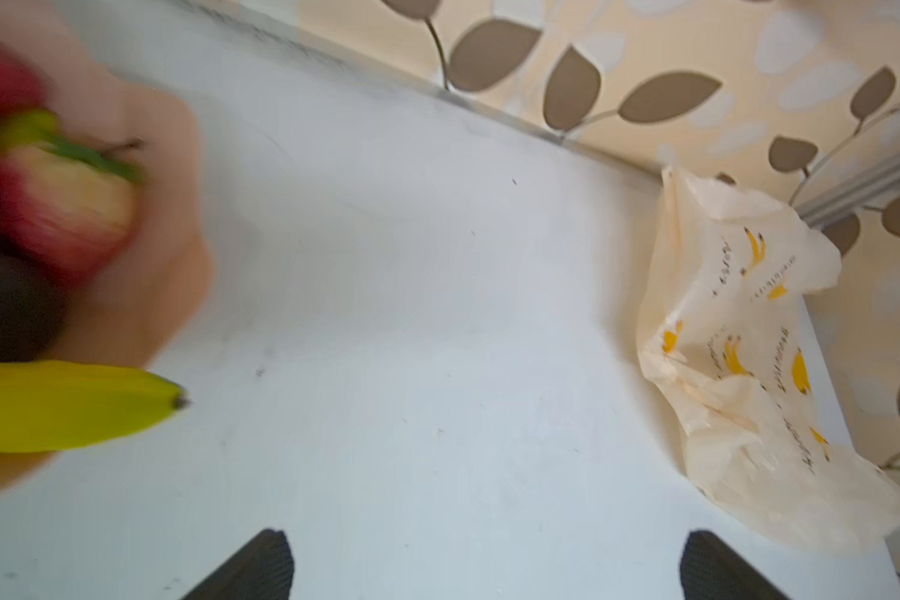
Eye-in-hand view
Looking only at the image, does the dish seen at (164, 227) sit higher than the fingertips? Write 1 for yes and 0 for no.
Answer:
1
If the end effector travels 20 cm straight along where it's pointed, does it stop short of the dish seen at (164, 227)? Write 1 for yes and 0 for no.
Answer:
0
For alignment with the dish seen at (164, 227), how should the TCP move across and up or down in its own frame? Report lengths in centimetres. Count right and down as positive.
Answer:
(-17.8, -3.2)
